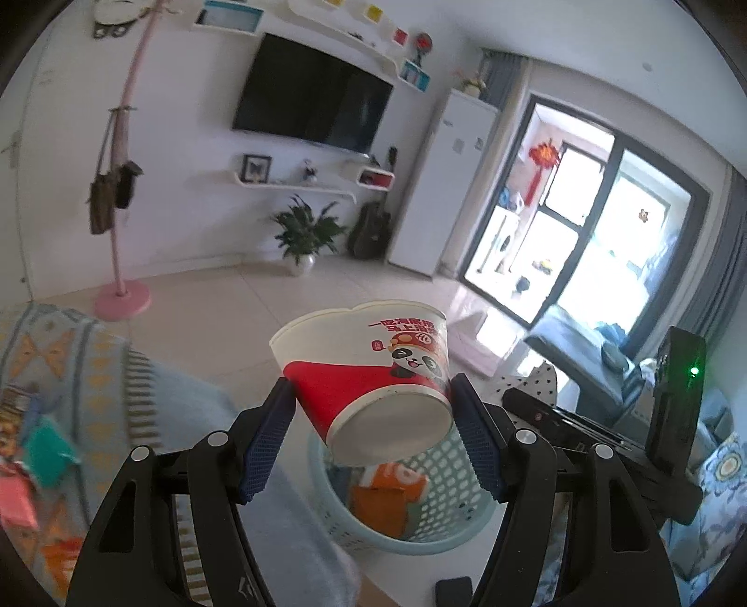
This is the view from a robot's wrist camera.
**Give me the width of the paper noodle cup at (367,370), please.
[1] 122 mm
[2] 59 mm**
[2] 59 mm

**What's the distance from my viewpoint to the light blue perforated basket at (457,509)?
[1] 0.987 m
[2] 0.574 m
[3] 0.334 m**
[3] 0.334 m

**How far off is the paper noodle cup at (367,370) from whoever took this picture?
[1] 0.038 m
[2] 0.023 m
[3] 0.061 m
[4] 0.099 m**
[4] 0.099 m

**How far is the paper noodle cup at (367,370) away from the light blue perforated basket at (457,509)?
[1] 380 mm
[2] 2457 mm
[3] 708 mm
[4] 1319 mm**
[1] 380 mm

